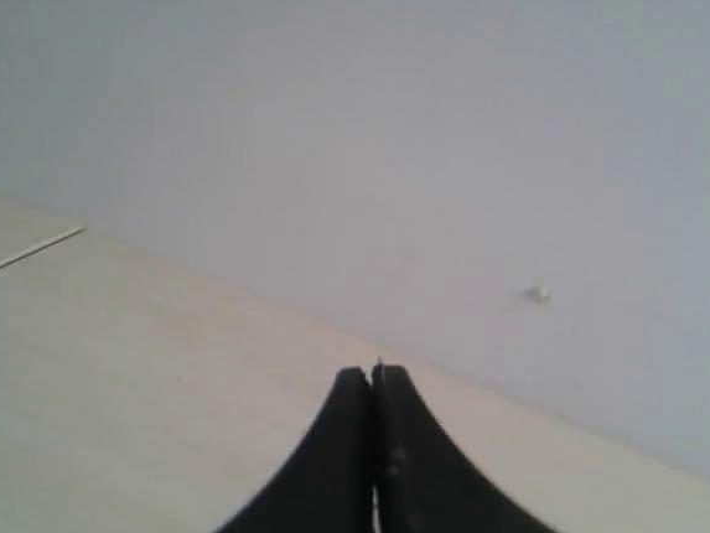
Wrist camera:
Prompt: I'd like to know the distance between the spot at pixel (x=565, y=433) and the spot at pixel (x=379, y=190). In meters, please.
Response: 0.323 m

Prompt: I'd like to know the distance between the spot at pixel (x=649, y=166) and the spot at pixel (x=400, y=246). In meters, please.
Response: 0.246 m

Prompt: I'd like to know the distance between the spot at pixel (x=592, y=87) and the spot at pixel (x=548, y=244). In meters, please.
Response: 0.155 m

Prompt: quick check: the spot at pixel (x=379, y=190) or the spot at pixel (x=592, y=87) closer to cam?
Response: the spot at pixel (x=592, y=87)

